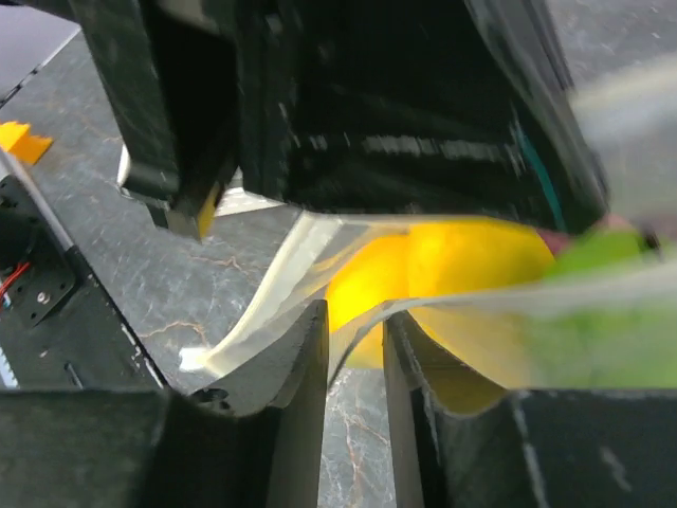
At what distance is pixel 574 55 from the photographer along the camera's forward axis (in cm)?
36.8

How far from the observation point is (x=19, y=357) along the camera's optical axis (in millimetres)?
454

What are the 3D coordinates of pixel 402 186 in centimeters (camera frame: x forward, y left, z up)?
(10.4, -1.5, 1.5)

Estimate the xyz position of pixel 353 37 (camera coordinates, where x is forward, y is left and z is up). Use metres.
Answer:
(0.076, -0.003, 0.036)

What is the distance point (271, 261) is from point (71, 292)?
215mm

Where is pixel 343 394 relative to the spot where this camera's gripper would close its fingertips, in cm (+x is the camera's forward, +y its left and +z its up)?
(19.2, 0.2, -8.8)

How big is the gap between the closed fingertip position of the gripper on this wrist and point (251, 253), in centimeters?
27.4

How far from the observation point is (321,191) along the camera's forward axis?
0.104 m

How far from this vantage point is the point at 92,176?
20.15 inches

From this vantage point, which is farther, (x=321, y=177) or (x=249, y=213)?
(x=249, y=213)

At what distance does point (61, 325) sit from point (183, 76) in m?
0.460

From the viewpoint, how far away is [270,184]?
0.324 ft

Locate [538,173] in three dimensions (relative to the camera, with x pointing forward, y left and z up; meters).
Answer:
(0.095, -0.043, 0.017)

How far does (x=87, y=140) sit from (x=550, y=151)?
0.565 metres

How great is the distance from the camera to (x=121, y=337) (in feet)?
1.398

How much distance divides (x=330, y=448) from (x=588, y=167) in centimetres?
29.2

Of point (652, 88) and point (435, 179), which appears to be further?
point (652, 88)

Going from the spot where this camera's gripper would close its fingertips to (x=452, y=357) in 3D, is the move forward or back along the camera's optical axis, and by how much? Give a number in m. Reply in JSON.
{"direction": "back", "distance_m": 0.053}

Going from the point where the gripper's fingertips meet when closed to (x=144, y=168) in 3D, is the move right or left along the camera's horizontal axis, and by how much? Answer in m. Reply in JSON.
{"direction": "left", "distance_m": 0.041}

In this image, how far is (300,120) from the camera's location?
0.285 feet

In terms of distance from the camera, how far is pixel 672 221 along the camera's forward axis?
0.304 m

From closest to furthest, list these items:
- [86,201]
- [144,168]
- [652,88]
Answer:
[144,168], [652,88], [86,201]

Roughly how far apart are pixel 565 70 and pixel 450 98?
0.026m

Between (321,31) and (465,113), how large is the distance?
31 mm

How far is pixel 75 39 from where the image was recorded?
0.608m

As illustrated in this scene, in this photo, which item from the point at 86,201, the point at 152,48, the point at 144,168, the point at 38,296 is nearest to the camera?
the point at 152,48

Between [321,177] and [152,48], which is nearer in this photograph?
[152,48]
